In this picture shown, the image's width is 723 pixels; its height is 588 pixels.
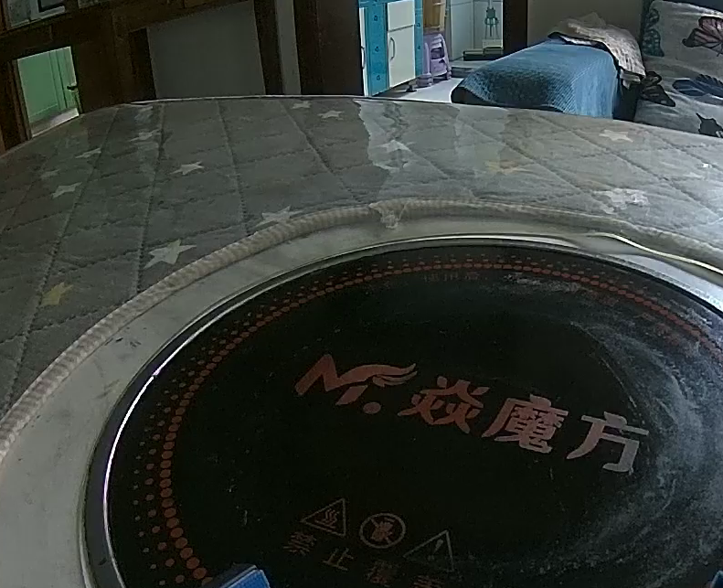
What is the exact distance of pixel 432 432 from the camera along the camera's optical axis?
0.200m

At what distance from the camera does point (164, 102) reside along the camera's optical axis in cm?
69.1

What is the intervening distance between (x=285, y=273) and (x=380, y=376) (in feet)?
0.299

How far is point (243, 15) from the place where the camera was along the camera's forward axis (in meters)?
2.395

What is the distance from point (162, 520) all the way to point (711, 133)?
1481mm

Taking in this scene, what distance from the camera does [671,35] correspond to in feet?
4.899

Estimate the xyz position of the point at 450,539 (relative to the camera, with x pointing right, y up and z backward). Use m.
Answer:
(0.021, -0.062, -0.163)

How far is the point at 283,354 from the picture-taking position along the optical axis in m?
0.246

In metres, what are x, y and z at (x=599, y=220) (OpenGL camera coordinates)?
(0.110, 0.037, -0.308)

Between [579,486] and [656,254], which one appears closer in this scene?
[579,486]

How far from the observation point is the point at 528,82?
1.201m

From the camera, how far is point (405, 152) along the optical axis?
0.425m

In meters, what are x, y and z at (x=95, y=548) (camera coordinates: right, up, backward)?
(-0.078, -0.067, -0.174)

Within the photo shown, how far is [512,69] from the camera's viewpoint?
1.247m

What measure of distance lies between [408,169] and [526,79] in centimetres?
91.9

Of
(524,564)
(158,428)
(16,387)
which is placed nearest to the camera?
(524,564)

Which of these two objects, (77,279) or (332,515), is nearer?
(332,515)

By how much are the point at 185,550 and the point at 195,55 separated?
2.686 m

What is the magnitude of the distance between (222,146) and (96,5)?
5.356 feet

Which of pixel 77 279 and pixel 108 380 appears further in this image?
pixel 77 279

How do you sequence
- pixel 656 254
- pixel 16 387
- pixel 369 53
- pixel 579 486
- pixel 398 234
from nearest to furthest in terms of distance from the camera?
1. pixel 579 486
2. pixel 16 387
3. pixel 656 254
4. pixel 398 234
5. pixel 369 53

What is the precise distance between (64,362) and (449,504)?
170mm

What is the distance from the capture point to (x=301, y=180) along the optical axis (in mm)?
399
